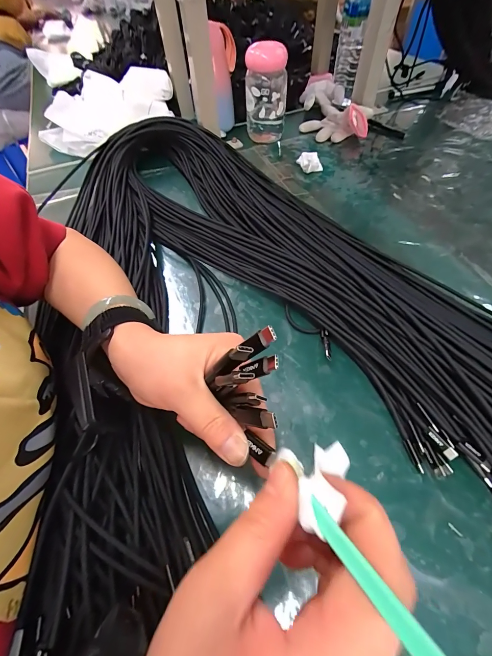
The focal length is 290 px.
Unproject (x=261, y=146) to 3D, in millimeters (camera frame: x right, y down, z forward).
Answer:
(29, -345, 551)

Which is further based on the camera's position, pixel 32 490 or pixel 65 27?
pixel 65 27

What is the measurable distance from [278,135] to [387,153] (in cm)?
21.0

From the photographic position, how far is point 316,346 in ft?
1.002

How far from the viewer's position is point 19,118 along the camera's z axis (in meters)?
1.225

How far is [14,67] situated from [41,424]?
1.605 m

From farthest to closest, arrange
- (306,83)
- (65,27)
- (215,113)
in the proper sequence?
(65,27) → (306,83) → (215,113)

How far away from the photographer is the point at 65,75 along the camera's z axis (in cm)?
82.5

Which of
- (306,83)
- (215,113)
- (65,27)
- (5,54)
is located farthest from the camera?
(65,27)

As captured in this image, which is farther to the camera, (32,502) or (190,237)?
(190,237)

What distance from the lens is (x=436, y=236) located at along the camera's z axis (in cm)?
40.1

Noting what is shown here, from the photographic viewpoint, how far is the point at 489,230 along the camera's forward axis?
1.322 feet

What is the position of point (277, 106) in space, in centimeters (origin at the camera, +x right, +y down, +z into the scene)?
(5.7, -40.0, 52.3)

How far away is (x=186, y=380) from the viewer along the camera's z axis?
15.9 centimetres

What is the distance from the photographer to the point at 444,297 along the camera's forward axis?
31.8 cm

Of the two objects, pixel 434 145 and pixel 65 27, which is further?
pixel 65 27

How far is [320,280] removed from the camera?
319mm

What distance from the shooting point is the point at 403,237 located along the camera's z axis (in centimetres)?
39.9

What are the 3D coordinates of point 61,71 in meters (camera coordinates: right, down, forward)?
(-0.525, -0.732, 0.827)

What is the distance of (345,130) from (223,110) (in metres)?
0.236

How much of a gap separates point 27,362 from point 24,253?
9.6 centimetres

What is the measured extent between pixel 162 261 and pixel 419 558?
15.39 inches

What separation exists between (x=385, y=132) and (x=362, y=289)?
483 millimetres
